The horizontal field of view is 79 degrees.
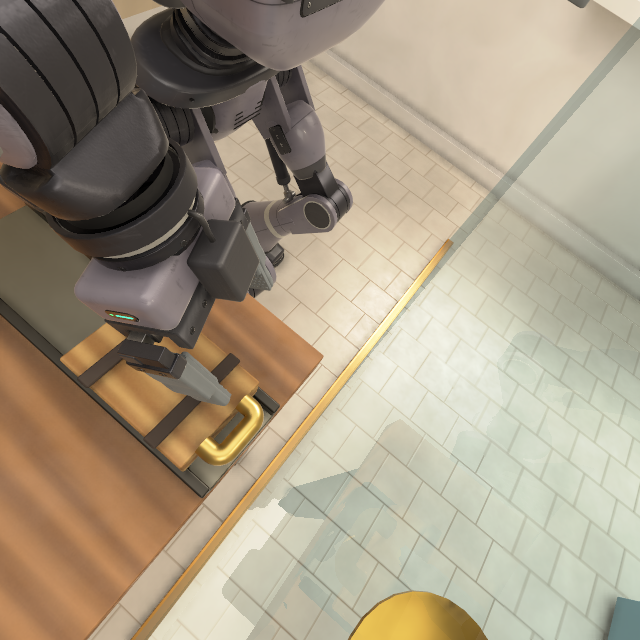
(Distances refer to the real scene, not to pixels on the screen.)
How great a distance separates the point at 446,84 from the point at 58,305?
5.987 ft

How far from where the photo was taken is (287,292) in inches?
52.75

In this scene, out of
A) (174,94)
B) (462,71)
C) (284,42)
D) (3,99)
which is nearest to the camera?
(3,99)

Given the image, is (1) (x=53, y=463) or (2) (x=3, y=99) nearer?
(2) (x=3, y=99)

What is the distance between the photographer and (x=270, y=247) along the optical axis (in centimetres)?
128.8

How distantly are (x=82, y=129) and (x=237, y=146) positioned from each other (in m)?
1.60

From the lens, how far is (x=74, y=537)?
0.998 feet

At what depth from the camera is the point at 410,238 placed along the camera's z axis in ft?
5.19

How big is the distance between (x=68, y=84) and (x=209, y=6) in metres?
0.44

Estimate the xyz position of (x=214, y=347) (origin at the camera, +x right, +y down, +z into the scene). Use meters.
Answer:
(-0.091, 0.024, 0.334)

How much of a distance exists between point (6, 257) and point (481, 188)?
6.183 feet

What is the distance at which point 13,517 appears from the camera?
30.1cm

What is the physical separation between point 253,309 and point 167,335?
218 millimetres

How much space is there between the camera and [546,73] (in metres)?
1.44

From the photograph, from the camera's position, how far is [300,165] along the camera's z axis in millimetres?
933

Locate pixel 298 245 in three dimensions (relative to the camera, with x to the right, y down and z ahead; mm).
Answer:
(-80, -277, 1437)

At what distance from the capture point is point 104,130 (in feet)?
0.50

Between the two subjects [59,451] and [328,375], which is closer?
[59,451]

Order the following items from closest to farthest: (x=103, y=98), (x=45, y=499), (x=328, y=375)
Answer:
(x=103, y=98) < (x=45, y=499) < (x=328, y=375)

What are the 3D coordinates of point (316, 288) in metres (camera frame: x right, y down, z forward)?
(-0.012, -0.112, 1.374)

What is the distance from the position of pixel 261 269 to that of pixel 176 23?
550 mm

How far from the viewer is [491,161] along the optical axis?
5.801ft

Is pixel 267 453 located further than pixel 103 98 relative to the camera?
Yes
